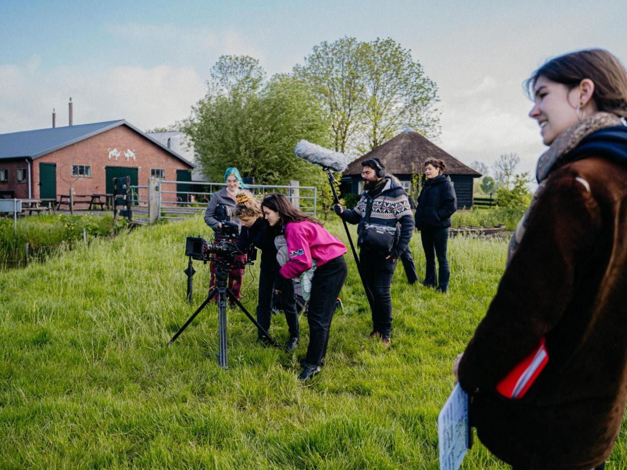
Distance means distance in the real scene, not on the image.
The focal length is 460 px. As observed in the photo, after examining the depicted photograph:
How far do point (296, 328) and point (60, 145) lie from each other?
88.1ft

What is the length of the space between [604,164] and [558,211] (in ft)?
0.58

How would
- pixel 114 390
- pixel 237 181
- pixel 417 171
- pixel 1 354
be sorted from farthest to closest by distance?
1. pixel 417 171
2. pixel 237 181
3. pixel 1 354
4. pixel 114 390

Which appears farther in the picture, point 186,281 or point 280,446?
point 186,281

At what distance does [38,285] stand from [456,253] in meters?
7.23

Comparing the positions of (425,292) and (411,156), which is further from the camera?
(411,156)

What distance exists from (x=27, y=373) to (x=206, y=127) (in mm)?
26648

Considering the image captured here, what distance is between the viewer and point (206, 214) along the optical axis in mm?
6707

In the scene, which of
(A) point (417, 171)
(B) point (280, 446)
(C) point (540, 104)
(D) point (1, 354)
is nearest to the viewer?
(C) point (540, 104)

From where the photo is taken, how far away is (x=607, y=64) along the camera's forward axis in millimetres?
1354

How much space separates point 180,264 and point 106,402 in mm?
5026

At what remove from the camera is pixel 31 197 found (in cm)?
2597

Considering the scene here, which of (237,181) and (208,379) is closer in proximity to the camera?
(208,379)

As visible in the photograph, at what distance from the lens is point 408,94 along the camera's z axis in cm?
3166

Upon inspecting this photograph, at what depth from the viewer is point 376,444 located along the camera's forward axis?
289cm

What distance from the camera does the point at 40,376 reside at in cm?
407

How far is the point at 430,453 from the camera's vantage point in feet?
9.52

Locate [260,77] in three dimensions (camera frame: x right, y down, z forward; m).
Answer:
(-3.54, -10.61, 30.83)

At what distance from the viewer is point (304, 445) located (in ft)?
9.62

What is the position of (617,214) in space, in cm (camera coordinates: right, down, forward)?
(82, -5, 123)

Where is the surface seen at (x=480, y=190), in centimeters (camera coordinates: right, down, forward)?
(2797, -746, 7669)

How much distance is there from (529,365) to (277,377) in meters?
2.99

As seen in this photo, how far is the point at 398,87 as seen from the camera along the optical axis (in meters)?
31.6
